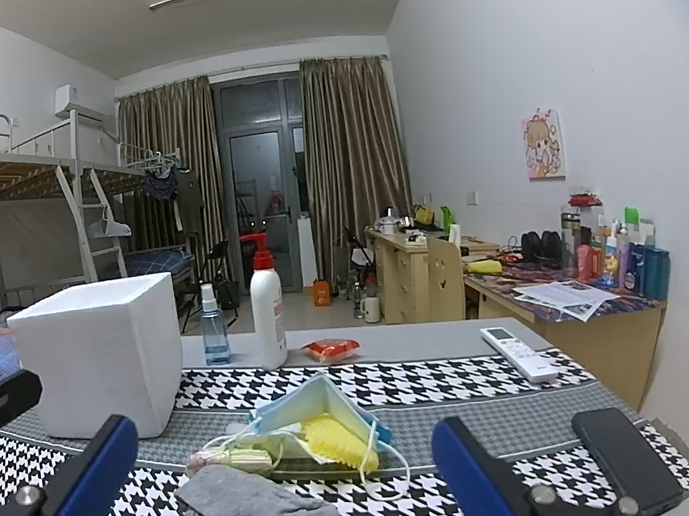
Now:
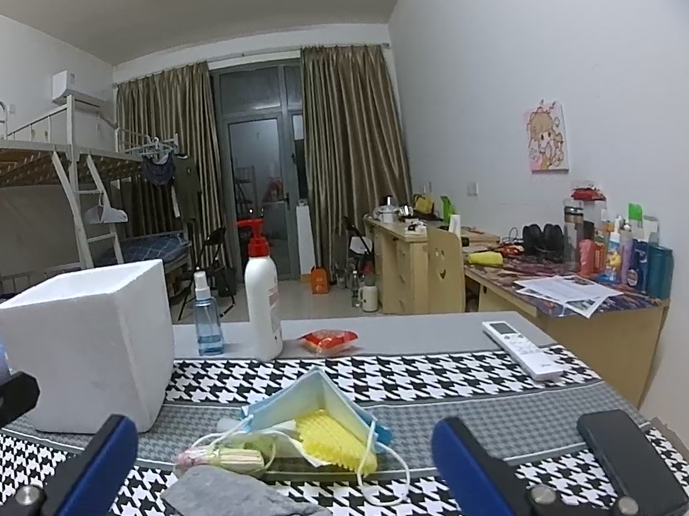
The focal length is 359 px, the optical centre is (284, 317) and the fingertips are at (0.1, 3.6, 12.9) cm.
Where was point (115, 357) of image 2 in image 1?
[128, 365]
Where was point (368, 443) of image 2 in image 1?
[370, 442]
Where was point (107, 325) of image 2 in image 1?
[121, 334]
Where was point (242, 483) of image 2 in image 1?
[252, 481]
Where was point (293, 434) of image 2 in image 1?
[299, 435]
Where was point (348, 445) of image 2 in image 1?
[351, 444]
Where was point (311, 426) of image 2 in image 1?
[316, 428]
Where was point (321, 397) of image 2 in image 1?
[325, 401]
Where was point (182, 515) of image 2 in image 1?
[195, 511]
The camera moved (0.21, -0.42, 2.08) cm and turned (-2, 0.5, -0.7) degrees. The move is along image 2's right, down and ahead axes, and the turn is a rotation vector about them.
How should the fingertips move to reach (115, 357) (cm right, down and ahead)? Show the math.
In image 1: (128, 365)
Lens distortion: too large to triangulate
Depth ≈ 32.3 cm
Right of the camera ≈ -16.6 cm
Down from the camera ≈ 4.0 cm
From the fingertips = (right, down, depth) - fingertips = (-16.6, 4.0, 32.3) - (0.1, 3.6, 12.9) = (-16.7, 0.4, 19.4) cm
Would the fingertips close on that exact spot? no
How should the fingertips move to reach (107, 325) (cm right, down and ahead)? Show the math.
In image 1: (121, 334)
Lens distortion: too large to triangulate
Depth ≈ 31.2 cm
Right of the camera ≈ -16.8 cm
Down from the camera ≈ 0.8 cm
From the fingertips = (right, down, depth) - fingertips = (-16.8, 0.8, 31.2) - (0.1, 3.6, 12.9) = (-16.9, -2.8, 18.3) cm
Would the fingertips close on that exact spot? no
